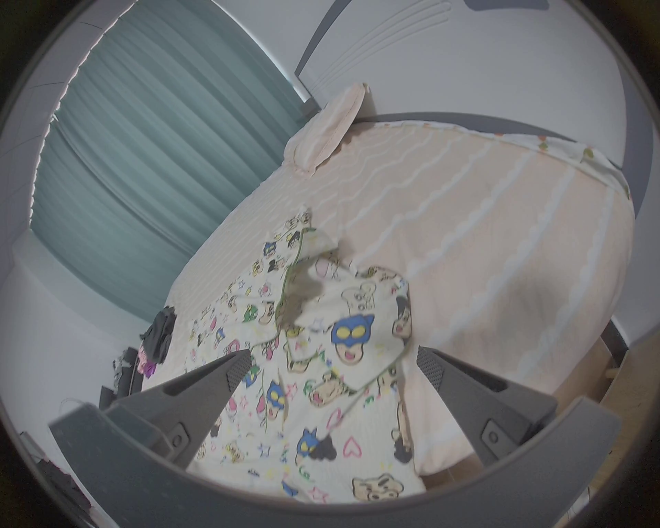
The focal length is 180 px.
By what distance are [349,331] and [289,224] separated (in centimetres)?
32.9

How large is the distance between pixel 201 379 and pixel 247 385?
25.2 cm

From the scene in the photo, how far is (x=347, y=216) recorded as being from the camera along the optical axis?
1.088 feet

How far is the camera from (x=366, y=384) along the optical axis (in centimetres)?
14.7

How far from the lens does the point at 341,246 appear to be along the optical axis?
29.6cm

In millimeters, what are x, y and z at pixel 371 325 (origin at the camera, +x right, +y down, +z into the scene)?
(41, 59, 170)

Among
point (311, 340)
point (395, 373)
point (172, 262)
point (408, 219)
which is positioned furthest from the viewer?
point (172, 262)

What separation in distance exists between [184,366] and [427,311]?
64.8cm

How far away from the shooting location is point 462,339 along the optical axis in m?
0.135

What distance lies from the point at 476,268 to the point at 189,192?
185.1cm

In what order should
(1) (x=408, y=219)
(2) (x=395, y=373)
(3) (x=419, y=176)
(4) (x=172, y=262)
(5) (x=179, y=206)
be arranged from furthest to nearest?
1. (4) (x=172, y=262)
2. (5) (x=179, y=206)
3. (3) (x=419, y=176)
4. (1) (x=408, y=219)
5. (2) (x=395, y=373)

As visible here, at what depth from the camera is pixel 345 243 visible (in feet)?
0.969

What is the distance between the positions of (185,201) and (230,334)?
1574 millimetres

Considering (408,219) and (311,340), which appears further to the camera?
(408,219)

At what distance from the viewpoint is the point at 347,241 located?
296 millimetres

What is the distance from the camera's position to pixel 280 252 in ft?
1.277

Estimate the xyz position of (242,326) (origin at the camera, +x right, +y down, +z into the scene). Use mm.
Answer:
(-176, 123, 327)

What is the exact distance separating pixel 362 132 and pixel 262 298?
70.7 centimetres

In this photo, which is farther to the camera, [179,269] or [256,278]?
[179,269]

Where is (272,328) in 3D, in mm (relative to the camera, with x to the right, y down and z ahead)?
(-92, 102, 271)

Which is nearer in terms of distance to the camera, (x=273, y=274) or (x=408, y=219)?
(x=408, y=219)

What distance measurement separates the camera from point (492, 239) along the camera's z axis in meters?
0.162

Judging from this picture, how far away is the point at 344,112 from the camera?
53.1cm
